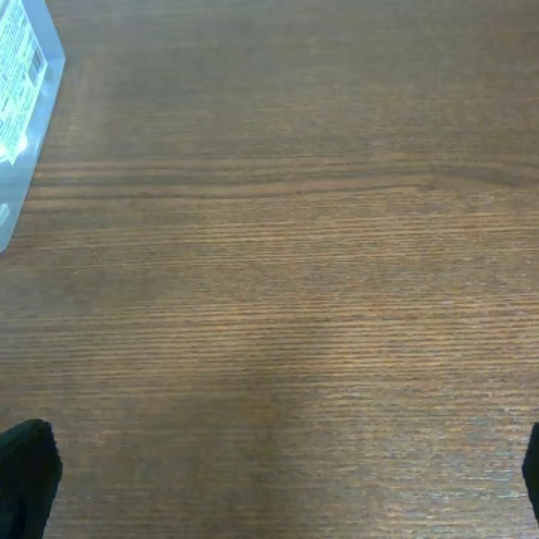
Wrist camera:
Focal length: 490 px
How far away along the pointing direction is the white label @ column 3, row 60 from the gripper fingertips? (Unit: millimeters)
About 183 millimeters along the axis.
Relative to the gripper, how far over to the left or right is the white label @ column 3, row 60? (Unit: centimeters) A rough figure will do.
About 14 centimeters left.
